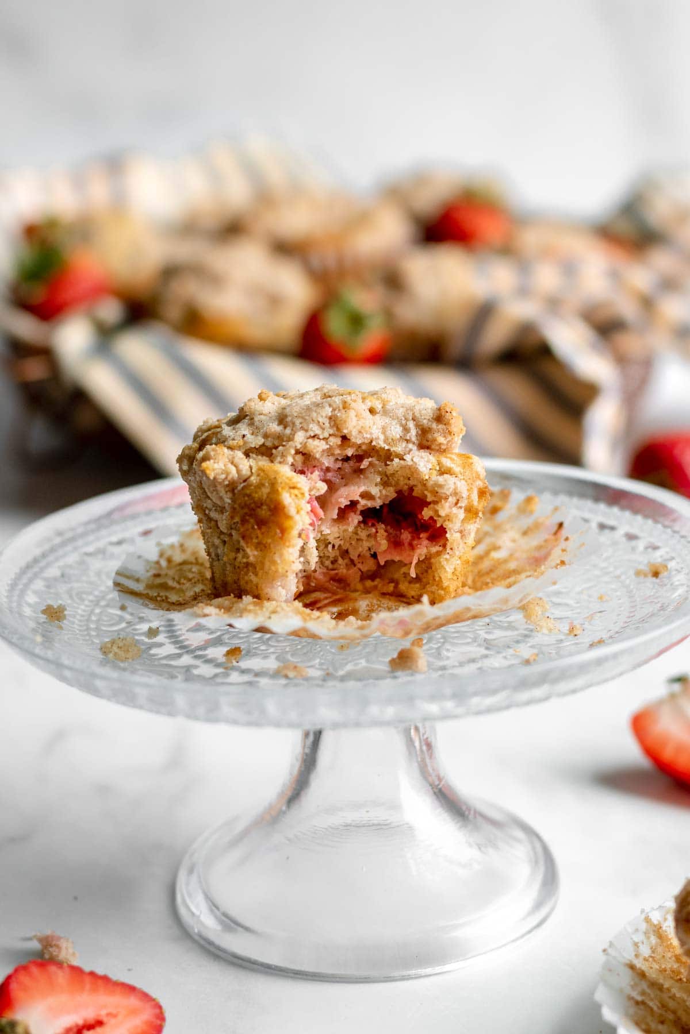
Question: Any idea how wide the strawberry with green leaf at x=57, y=273 is, in m? Round it. Digits only.
Answer: 0.03

Question: nearer the camera? the strawberry with green leaf at x=57, y=273 or the bitten muffin at x=336, y=494
Answer: bitten muffin

Question: Please tell me how long the blurred muffin in background at x=333, y=230 is. [m] Round it. Digits only.
Answer: 0.08

Question: Determine whether the blurred muffin in background at x=333, y=230 or the paper muffin wrapper at x=349, y=616 is closer to the camera.
Answer: paper muffin wrapper

Question: Please, the length of the paper muffin wrapper at x=349, y=616, in m? Round it. Digits only.
Answer: 0.12

Question: wondering how long the bitten muffin at x=336, y=494 is
[m] Round it. Digits only.
Answer: 0.07

